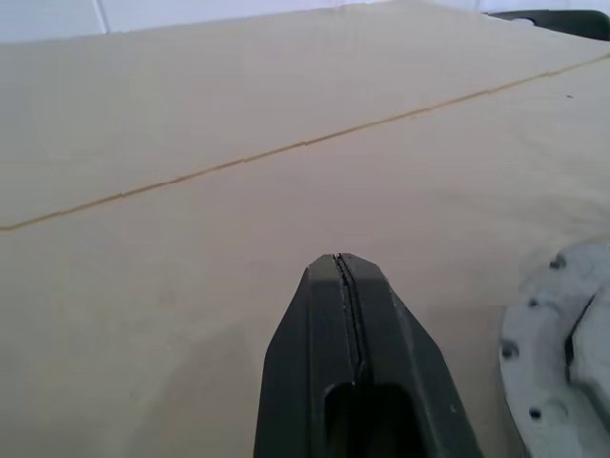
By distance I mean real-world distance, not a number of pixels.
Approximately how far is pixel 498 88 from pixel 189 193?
304 millimetres

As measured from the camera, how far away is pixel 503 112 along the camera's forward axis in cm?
31.1

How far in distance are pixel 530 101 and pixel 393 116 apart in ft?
0.454

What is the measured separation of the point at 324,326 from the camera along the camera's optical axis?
6.4 centimetres

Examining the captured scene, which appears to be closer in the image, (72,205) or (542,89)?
(72,205)

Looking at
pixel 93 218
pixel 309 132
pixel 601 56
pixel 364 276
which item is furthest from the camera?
pixel 601 56

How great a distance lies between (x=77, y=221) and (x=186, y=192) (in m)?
0.059

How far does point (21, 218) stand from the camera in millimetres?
203

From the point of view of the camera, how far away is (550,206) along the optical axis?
211 millimetres

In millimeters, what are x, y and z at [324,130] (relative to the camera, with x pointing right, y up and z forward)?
(16, 74, 276)

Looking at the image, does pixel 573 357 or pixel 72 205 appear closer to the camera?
pixel 573 357

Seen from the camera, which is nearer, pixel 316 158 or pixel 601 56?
pixel 316 158

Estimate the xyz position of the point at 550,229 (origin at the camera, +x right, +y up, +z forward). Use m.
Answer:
(0.130, 0.001, 0.195)

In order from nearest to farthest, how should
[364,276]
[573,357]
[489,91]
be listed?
[364,276], [573,357], [489,91]

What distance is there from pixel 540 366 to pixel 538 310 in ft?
0.073

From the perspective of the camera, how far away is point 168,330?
0.147 m

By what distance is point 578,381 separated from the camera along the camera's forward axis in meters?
0.107

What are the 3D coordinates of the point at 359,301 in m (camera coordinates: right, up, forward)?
(0.011, -0.013, 0.070)

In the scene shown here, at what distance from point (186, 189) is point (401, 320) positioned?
184mm

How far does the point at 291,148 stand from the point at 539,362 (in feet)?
0.620

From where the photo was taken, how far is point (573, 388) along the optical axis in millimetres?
107

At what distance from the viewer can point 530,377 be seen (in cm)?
11.4

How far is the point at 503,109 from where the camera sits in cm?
31.4
